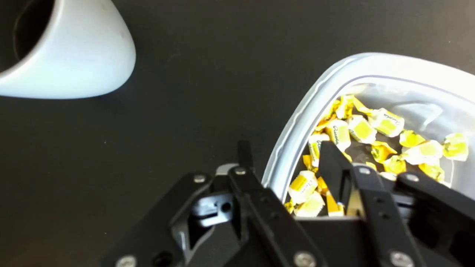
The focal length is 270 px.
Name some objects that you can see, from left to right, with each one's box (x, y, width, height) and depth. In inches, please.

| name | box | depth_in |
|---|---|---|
| white cup | [0, 0, 136, 99] | 4.9 |
| clear plastic container | [262, 53, 213, 149] | 7.2 |
| yellow wrapped candy | [288, 171, 30, 33] | 7.9 |
| yellow wrapped candy | [294, 192, 31, 25] | 8.2 |
| yellow wrapped candy | [302, 155, 16, 18] | 8.4 |
| yellow wrapped candy | [308, 134, 22, 34] | 8.1 |
| yellow wrapped candy | [325, 119, 26, 32] | 8.0 |
| yellow wrapped candy | [335, 95, 19, 24] | 8.0 |
| yellow wrapped candy | [347, 115, 30, 29] | 8.0 |
| yellow wrapped candy | [371, 141, 26, 22] | 8.2 |
| yellow wrapped candy | [382, 155, 24, 20] | 8.1 |
| yellow wrapped candy | [399, 130, 27, 18] | 8.1 |
| yellow wrapped candy | [401, 140, 42, 25] | 7.9 |
| yellow wrapped candy | [442, 133, 27, 28] | 8.0 |

